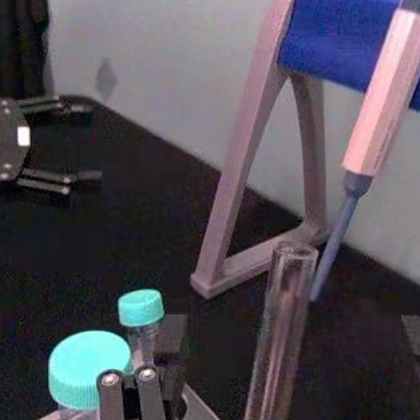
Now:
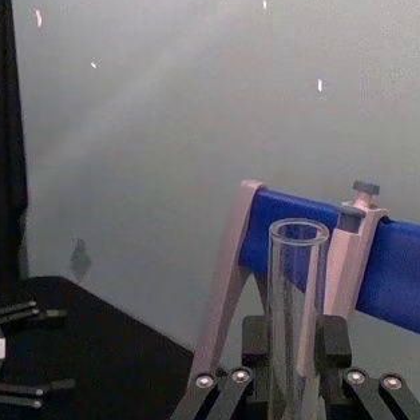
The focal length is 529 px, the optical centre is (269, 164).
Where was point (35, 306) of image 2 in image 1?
[59, 101]
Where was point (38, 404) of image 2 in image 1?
[65, 191]
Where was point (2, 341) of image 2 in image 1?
[26, 130]
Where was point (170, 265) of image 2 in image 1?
[198, 81]
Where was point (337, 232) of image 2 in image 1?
[400, 13]
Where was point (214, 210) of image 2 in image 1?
[248, 20]
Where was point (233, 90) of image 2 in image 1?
out of view
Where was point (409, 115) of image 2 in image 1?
out of view
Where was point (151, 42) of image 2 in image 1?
out of view
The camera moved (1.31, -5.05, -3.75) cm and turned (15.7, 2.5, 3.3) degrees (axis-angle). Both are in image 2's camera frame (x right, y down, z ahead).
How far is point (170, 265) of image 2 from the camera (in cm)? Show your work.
In image 1: (198, 81)
Lens distortion: small
Corrected for the turn = (198, 81) rotated by (-15.7, -2.5, -3.3) degrees = (174, 232)
Shift in y = 232 - 265 = -33 px
Pixels from centre = 232 - 164 = 68 px
Depth = (focal length · move down - pixels from centre · move ahead) / shift = (529 · (-5.05) - 68 · (-3.75)) / (-33) = (-2671.45 - (-255)) / (-33) = -2416.45 / (-33) = 73.2 cm
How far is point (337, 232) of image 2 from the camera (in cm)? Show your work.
In image 1: (400, 13)
Lens distortion: small
Corrected for the turn = (400, 13) rotated by (-15.7, -2.5, -3.3) degrees = (367, 156)
Shift in y = 156 - 232 = -76 px
Pixels from centre = 156 - 164 = -8 px
Depth = (focal length · move down - pixels from centre · move ahead) / shift = (529 · (-5.05) - (-8) · (-3.75)) / (-76) = (-2671.45 - 30) / (-76) = -2701.45 / (-76) = 35.5 cm
